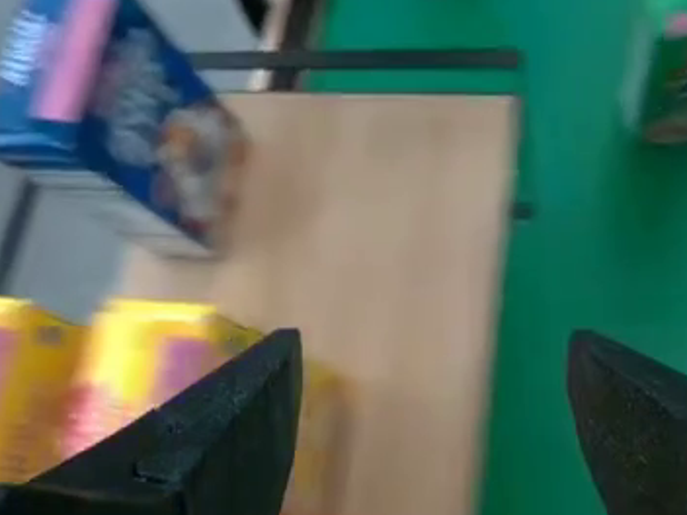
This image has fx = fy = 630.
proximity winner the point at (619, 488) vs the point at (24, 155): point at (619, 488)
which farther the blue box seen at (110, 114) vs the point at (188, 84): point at (188, 84)
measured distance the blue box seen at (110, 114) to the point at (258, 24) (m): 0.38
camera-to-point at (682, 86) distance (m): 0.36
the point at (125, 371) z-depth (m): 0.17
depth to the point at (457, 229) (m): 0.29
